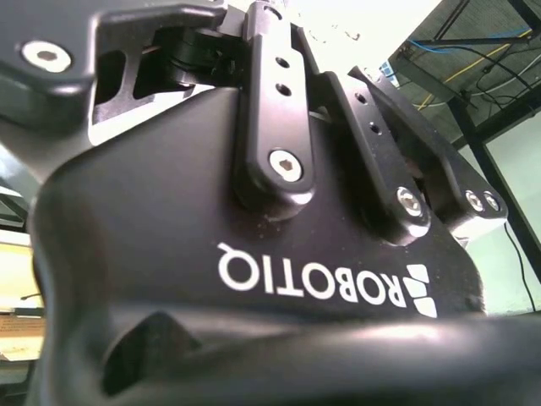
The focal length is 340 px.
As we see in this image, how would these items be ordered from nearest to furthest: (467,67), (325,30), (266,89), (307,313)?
(307,313) → (266,89) → (325,30) → (467,67)

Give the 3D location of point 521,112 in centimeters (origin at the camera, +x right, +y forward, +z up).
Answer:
(97.5, 127.2, 34.5)

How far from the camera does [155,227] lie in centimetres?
6.1

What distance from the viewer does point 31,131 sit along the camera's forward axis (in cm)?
7.2

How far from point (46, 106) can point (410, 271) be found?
0.294ft

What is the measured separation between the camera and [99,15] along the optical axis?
7.9 centimetres

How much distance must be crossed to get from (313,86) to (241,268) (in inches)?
3.26

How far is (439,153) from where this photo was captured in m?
0.119

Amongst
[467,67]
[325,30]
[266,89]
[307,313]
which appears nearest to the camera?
[307,313]

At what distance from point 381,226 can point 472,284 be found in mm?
32

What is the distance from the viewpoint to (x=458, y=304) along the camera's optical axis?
0.083 m

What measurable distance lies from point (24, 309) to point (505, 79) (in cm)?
202.5

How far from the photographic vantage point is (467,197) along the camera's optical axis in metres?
0.108

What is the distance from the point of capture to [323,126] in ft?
0.350

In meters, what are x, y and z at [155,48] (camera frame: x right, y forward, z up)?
(-0.040, 0.118, 0.054)

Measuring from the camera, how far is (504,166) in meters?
1.411

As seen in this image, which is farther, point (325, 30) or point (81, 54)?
point (325, 30)

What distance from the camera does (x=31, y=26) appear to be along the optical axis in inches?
2.69

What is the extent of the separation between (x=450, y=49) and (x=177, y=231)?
1390 mm

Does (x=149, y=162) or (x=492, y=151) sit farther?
(x=492, y=151)

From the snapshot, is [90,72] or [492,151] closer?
[90,72]

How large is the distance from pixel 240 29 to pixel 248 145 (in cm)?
7.6

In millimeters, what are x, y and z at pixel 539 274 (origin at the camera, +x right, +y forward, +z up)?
(1089, 1328, -291)
